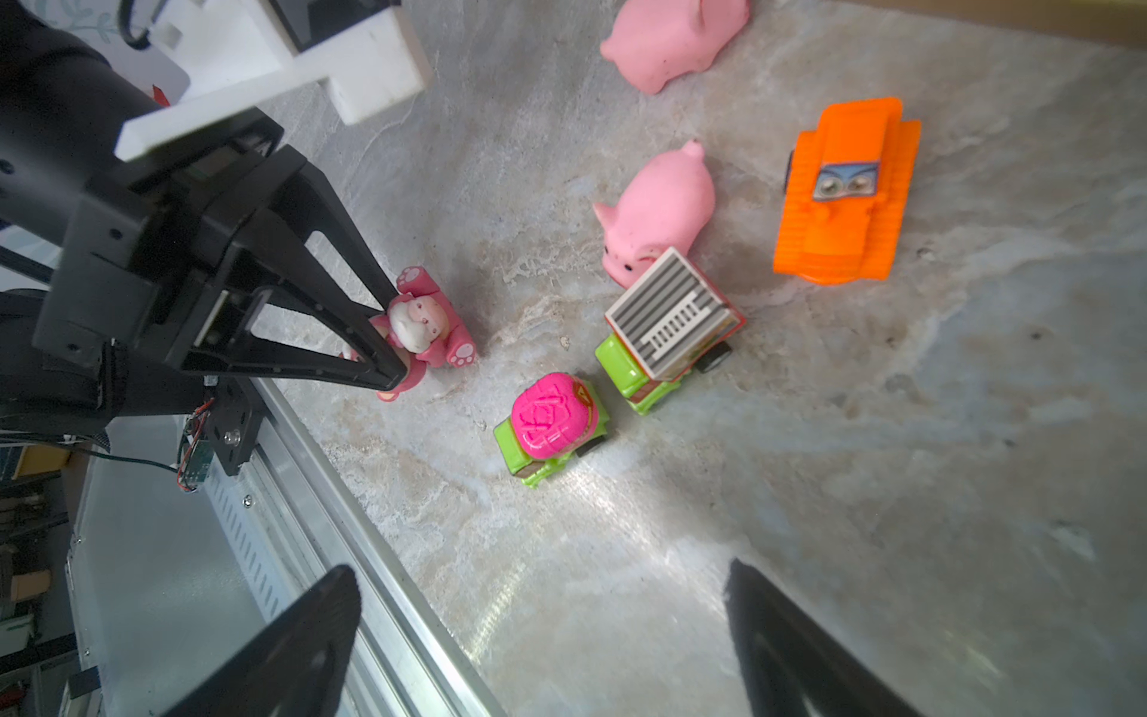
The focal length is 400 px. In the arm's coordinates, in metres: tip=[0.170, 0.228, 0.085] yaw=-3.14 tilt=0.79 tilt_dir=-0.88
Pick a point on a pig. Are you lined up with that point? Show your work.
Pig: at (664, 211)
Where the gripper would land, going straight down: (642, 515)
Gap right in the image ≈ 0.020 m
Gap up in the image ≈ 0.100 m
Image right, in the arm's axes = (cos(yaw), sin(yaw)) = (cos(-3.14), sin(-3.14)) = (-1.000, -0.002)
Image up, in the arm's axes = (-sin(yaw), cos(yaw)) = (0.002, -1.000)
Move = gap right × image right + gap up × image up = 0.020 × (-1.000, -0.002) + 0.100 × (0.002, -1.000) = (-0.020, -0.100) m
Target = tip + move = (0.170, 0.228) + (-0.020, -0.100) = (0.150, 0.128) m
Distance to move = √((-0.020)² + (-0.100)²) = 0.102 m
Lined up (within 0.02 m)? 0.102 ≥ 0.02, so no
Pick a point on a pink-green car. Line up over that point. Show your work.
Pink-green car: at (552, 421)
Where the gripper would land, going straight down: (642, 515)
Gap right in the image ≈ -0.020 m
Gap up in the image ≈ 0.035 m
Image right, in the arm's axes = (cos(yaw), sin(yaw)) = (cos(-3.14), sin(-3.14)) = (-1.000, -0.002)
Image up, in the arm's axes = (-sin(yaw), cos(yaw)) = (0.002, -1.000)
Move = gap right × image right + gap up × image up = -0.020 × (-1.000, -0.002) + 0.035 × (0.002, -1.000) = (0.020, -0.035) m
Target = tip + move = (0.170, 0.228) + (0.020, -0.035) = (0.190, 0.193) m
Distance to move = √(0.020² + (-0.035)²) = 0.040 m
Lined up to begin with (within 0.02 m)? 0.040 ≥ 0.02, so no
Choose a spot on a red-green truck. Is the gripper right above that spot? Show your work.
Red-green truck: at (670, 323)
Where the gripper would land, going straight down: (642, 515)
Gap right in the image ≈ 0.023 m
Gap up in the image ≈ 0.063 m
Image right, in the arm's axes = (cos(yaw), sin(yaw)) = (cos(-3.14), sin(-3.14)) = (-1.000, -0.002)
Image up, in the arm's axes = (-sin(yaw), cos(yaw)) = (0.002, -1.000)
Move = gap right × image right + gap up × image up = 0.023 × (-1.000, -0.002) + 0.063 × (0.002, -1.000) = (-0.023, -0.063) m
Target = tip + move = (0.170, 0.228) + (-0.023, -0.063) = (0.147, 0.165) m
Distance to move = √((-0.023)² + (-0.063)²) = 0.067 m
Lined up (within 0.02 m)? 0.067 ≥ 0.02, so no
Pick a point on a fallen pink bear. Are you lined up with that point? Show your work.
Fallen pink bear: at (427, 323)
Where the gripper would land, going straight down: (642, 515)
Gap right in the image ≈ -0.080 m
Gap up in the image ≈ 0.074 m
Image right, in the arm's axes = (cos(yaw), sin(yaw)) = (cos(-3.14), sin(-3.14)) = (-1.000, -0.002)
Image up, in the arm's axes = (-sin(yaw), cos(yaw)) = (0.002, -1.000)
Move = gap right × image right + gap up × image up = -0.080 × (-1.000, -0.002) + 0.074 × (0.002, -1.000) = (0.080, -0.074) m
Target = tip + move = (0.170, 0.228) + (0.080, -0.074) = (0.250, 0.154) m
Distance to move = √(0.080² + (-0.074)²) = 0.109 m
Lined up (within 0.02 m)? 0.109 ≥ 0.02, so no
